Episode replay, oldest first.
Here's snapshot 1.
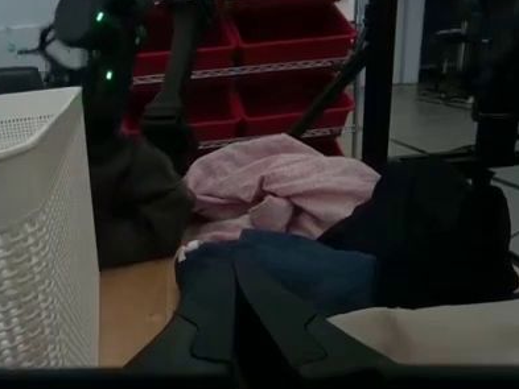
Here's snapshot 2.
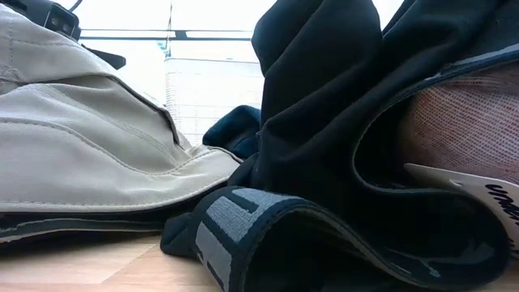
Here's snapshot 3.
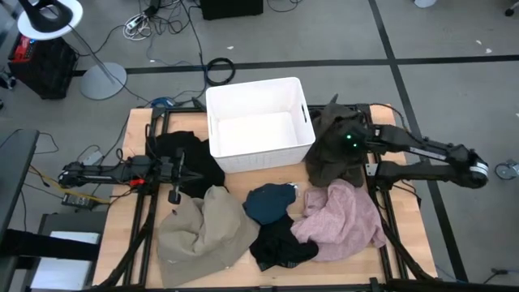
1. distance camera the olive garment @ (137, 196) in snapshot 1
0.51 m
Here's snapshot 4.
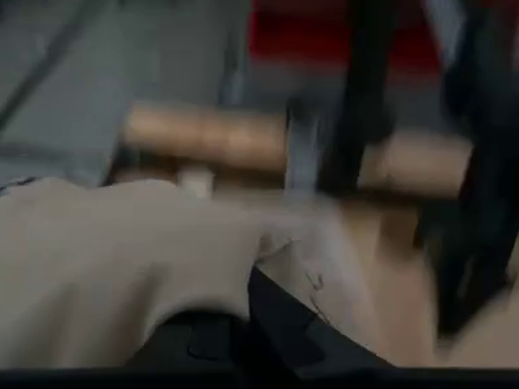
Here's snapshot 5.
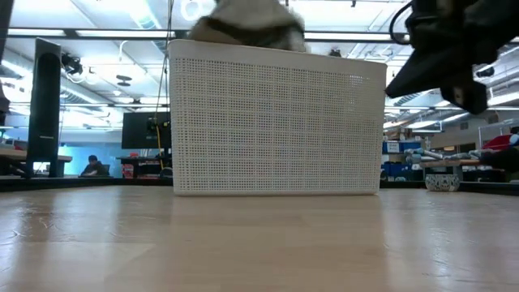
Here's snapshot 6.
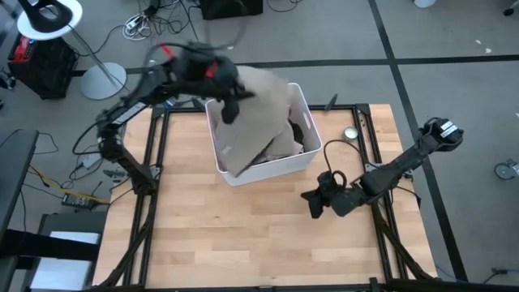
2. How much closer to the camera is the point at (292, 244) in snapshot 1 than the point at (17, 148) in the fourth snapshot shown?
1.50 m
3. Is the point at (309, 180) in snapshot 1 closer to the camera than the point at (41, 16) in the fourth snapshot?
yes
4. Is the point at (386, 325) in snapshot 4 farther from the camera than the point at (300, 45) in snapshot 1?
no
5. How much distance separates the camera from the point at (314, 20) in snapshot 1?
2.24 m
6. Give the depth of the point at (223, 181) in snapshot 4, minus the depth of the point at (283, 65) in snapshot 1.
-1.29 m
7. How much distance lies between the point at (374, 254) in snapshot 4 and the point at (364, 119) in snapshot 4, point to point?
0.21 m
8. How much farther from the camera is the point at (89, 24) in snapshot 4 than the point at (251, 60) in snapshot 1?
0.77 m
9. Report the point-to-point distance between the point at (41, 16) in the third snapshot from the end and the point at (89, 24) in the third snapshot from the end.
0.36 m
